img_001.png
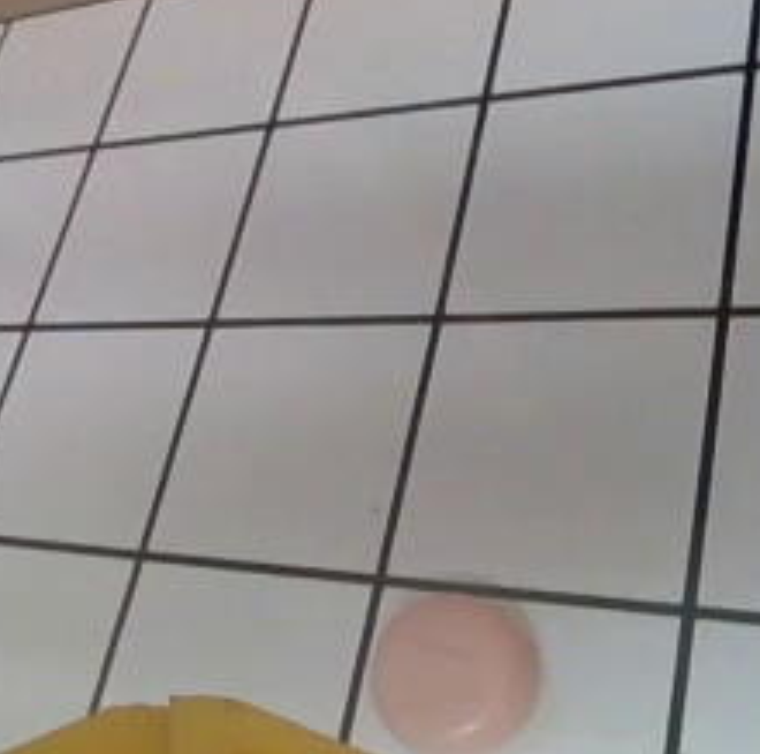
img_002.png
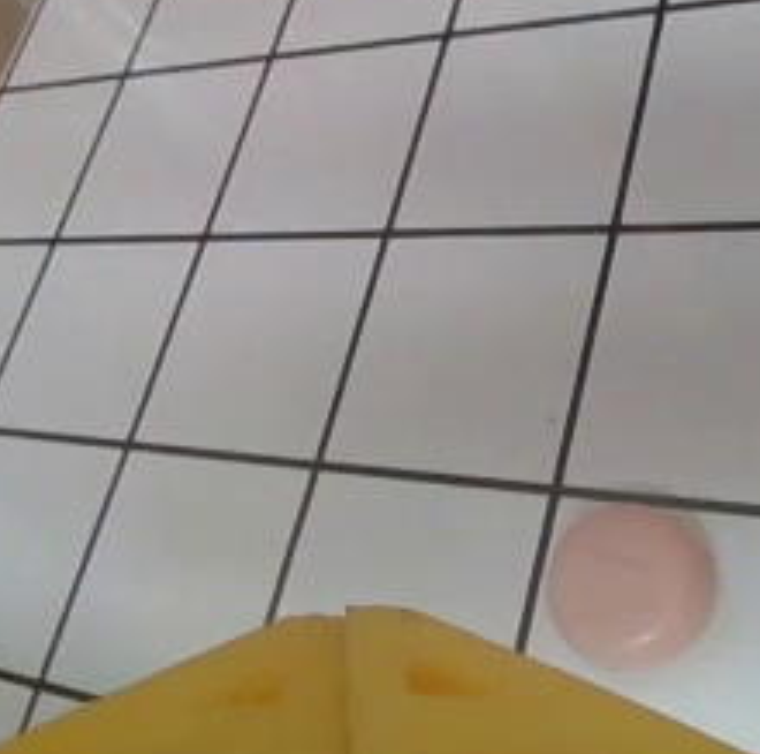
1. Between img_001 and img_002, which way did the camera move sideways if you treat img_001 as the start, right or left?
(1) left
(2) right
1
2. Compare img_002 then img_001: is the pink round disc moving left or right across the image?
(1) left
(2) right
1
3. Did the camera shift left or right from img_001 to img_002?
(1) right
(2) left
2
